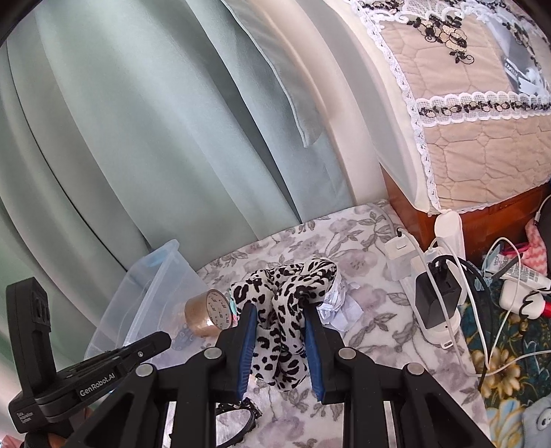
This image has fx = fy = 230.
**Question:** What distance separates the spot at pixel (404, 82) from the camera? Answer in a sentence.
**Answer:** That's 19.5 cm.

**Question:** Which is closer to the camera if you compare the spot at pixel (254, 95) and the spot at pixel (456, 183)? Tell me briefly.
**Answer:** The spot at pixel (456, 183), it seems.

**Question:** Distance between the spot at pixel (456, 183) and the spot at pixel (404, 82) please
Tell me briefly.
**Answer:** Looks like 14.7 cm.

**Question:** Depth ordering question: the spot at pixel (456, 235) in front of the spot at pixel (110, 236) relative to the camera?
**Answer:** yes

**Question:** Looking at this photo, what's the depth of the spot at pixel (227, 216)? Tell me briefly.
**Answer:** Roughly 53.7 cm from the viewpoint.

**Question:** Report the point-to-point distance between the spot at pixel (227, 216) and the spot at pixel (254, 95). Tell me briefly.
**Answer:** About 28.8 cm apart.

